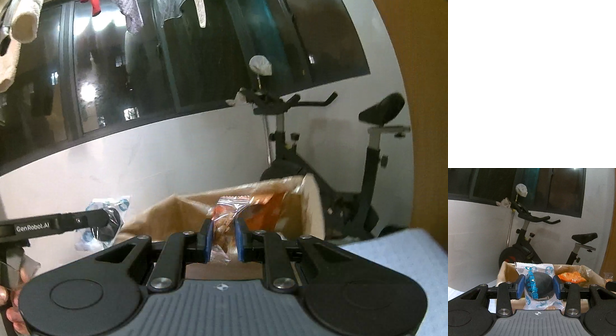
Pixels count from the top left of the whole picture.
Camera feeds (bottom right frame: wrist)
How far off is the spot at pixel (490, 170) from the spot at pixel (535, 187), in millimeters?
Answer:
roughly 720 mm
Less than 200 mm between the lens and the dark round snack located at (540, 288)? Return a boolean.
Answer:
true
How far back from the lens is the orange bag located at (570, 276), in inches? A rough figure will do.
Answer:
roughly 12 in
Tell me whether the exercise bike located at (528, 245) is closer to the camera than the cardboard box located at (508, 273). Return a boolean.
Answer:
false
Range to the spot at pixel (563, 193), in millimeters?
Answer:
roughly 1311 mm
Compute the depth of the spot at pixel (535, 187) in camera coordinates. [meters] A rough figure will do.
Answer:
roughly 1.56 m
